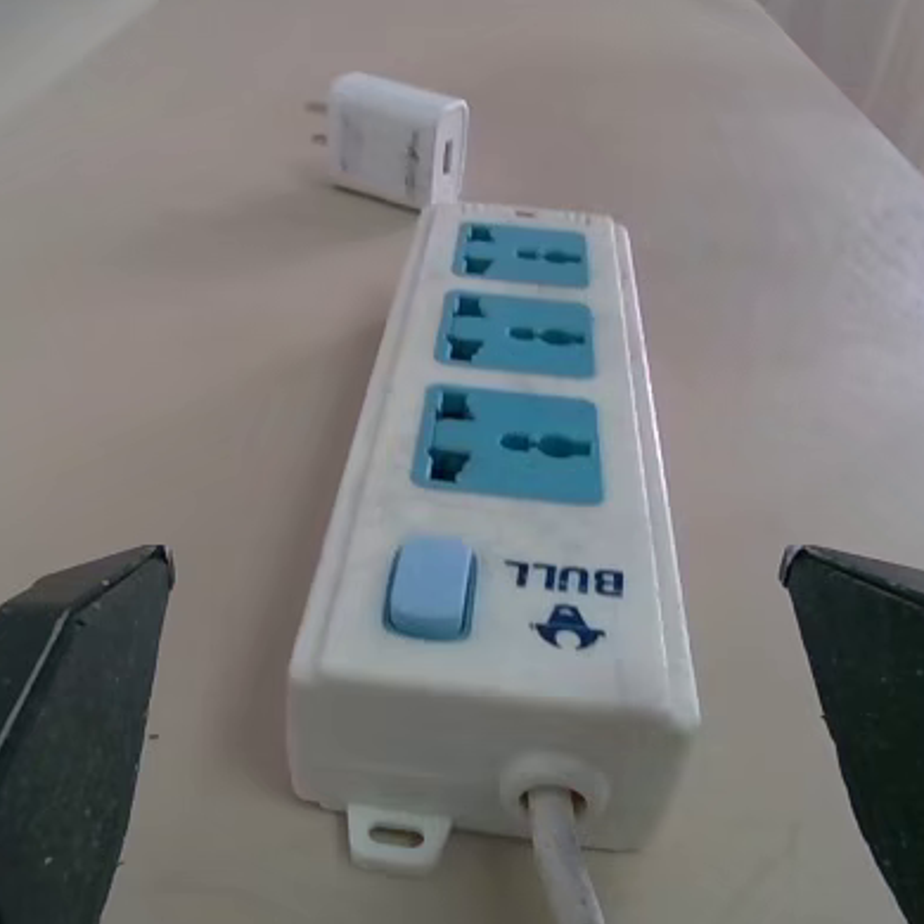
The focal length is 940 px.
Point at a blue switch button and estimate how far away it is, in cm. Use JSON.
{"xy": [430, 588], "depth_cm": 13.5}
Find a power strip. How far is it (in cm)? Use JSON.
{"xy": [498, 553], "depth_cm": 14.5}
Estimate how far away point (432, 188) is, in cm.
31.6
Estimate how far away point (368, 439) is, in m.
0.167
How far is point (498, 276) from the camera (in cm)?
21.4
